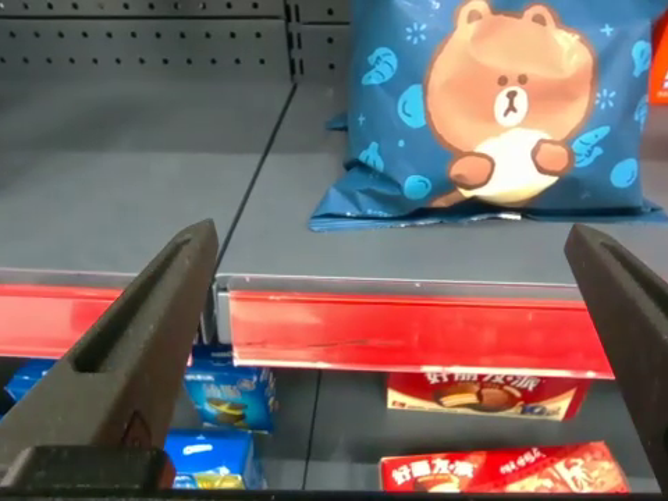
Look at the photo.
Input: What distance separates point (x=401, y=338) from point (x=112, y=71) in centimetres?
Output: 44.0 centimeters
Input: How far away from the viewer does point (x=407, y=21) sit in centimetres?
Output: 22.0 centimeters
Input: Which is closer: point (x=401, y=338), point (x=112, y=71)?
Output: point (x=401, y=338)
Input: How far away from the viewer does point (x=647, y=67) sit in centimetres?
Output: 21.8 centimeters
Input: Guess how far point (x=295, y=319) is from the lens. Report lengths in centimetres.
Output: 23.7 centimeters
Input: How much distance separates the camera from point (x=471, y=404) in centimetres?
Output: 61.2 centimeters
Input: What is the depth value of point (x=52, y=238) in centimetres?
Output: 27.7 centimeters
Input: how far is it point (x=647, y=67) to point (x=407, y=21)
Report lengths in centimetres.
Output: 12.4 centimeters
